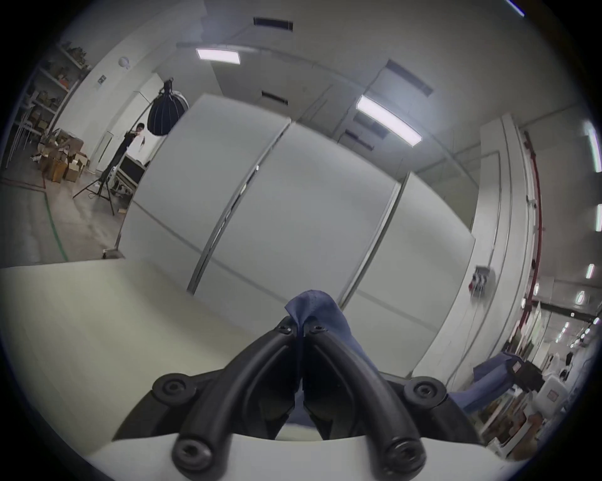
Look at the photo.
From the lens, the point at <395, 231> is about 1.25 m away.
The distance from the camera to the point at <194, 192> is 1.14 m.
Looking through the camera, the point at <345, 162> is about 1.23 m away.
